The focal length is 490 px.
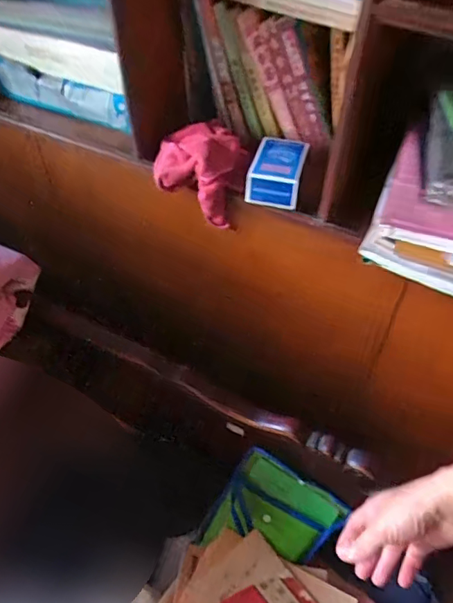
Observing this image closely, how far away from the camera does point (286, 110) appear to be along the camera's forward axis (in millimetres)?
662

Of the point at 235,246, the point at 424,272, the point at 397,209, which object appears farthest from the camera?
the point at 235,246

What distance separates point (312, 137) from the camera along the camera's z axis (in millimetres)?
686

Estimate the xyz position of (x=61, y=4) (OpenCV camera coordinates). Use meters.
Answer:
(-0.196, -0.354, 0.589)

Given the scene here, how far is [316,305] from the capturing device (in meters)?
0.726

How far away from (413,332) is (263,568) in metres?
0.399

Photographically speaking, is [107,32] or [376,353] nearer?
[107,32]

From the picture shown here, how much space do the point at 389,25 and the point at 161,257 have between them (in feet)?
1.477

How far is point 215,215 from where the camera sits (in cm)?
68.3

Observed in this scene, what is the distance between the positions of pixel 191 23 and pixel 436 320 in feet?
1.643

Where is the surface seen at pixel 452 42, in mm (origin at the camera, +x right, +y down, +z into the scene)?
(194, -222, 419)

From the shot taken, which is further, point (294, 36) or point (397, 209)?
point (294, 36)

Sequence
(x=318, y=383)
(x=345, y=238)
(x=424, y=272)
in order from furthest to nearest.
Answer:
(x=318, y=383) → (x=345, y=238) → (x=424, y=272)

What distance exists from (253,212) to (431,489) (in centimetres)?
39.2

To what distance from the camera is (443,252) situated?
51.4 cm

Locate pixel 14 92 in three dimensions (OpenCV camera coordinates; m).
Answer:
(-0.332, -0.328, 0.774)

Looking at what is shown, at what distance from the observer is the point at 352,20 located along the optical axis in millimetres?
543

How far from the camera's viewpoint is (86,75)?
68.6cm

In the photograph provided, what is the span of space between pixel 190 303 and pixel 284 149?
0.289 m

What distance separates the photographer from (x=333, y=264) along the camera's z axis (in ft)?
2.191

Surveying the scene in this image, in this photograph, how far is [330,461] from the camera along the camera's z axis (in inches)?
25.40

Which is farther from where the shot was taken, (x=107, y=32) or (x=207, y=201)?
(x=207, y=201)

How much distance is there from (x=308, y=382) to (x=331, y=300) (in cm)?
16.8
